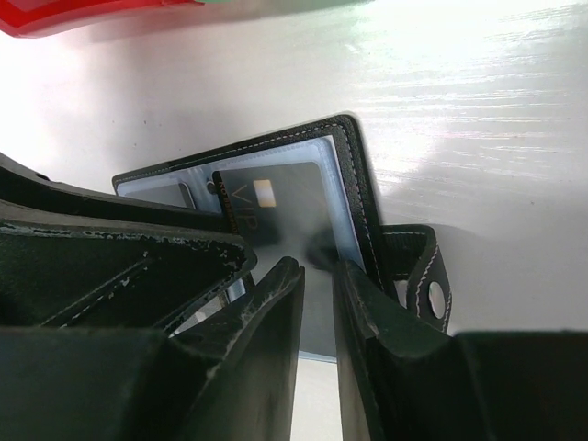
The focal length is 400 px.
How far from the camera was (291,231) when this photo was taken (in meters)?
0.161

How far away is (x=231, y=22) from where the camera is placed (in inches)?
6.01

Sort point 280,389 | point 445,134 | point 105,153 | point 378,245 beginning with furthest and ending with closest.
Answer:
point 105,153 > point 378,245 > point 445,134 > point 280,389

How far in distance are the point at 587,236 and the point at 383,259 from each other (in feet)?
0.209

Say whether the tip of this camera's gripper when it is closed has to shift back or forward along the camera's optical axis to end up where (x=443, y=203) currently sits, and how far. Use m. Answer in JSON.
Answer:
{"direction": "back", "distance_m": 0.022}

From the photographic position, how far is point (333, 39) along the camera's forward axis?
0.428ft

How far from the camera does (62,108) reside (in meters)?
0.250

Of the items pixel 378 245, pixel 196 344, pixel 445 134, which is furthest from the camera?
pixel 378 245

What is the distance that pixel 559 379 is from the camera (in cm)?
3.0

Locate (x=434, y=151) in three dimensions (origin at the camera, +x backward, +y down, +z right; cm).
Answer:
(-12.3, -2.2, 4.5)

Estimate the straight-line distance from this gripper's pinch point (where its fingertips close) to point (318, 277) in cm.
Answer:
1.3

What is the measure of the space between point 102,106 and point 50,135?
7.3cm

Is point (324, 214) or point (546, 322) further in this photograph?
point (324, 214)

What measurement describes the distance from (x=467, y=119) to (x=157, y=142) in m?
0.152

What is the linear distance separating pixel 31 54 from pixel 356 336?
26.7 centimetres

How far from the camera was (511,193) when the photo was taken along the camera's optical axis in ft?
0.370

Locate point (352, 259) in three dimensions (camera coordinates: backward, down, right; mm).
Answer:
(-148, 15, 22)

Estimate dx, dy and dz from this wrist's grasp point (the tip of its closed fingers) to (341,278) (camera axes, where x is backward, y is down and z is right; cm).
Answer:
(1.7, 0.2, 0.7)

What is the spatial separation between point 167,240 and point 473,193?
103 mm

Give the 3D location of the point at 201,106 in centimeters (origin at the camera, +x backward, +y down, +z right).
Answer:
(-17.8, -5.1, -4.0)

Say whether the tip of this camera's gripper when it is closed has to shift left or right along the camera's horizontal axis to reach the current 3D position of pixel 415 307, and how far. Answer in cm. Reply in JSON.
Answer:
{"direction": "right", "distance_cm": 2.9}

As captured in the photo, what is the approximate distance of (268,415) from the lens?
80mm

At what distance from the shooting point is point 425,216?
13.2 cm

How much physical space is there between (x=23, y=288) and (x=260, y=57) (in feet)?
0.365

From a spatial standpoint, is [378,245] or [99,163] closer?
[378,245]

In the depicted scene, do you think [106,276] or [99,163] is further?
[99,163]

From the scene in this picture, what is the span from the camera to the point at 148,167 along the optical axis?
21.7cm
